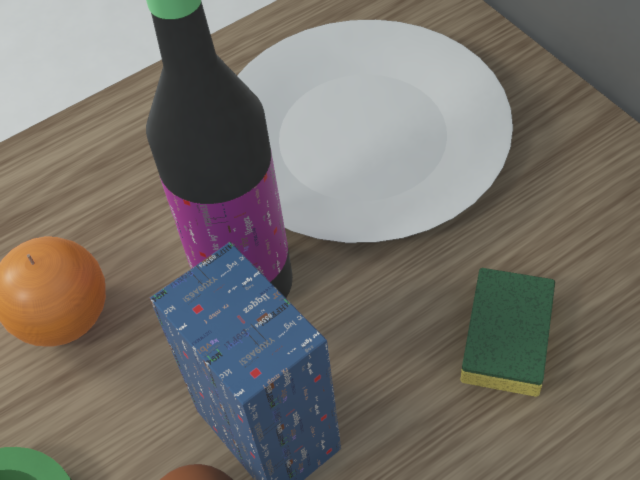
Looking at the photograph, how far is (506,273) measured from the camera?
27.33 inches

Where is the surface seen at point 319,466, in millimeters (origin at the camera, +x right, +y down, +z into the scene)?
(0, 157, 642)

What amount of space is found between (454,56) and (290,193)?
0.206 meters

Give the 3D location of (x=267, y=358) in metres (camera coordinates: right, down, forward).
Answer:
(-0.029, 0.066, 0.516)

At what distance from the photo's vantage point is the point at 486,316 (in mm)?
674

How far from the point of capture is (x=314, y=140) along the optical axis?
812 millimetres

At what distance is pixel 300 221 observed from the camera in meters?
0.744

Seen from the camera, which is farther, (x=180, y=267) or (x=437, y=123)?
(x=437, y=123)

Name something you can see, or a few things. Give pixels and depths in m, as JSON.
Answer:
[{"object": "plate", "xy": [378, 128], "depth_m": 0.814}, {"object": "box", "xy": [252, 366], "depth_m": 0.513}]

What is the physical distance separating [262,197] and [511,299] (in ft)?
0.672

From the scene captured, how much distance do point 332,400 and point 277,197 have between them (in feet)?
0.489

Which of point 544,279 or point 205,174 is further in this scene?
point 544,279

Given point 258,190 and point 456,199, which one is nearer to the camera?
point 258,190

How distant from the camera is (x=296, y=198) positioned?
76.9 centimetres

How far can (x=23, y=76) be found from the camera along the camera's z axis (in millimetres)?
1847

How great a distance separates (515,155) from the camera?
0.791 meters

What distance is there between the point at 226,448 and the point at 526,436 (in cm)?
21.1

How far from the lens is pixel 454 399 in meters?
0.666
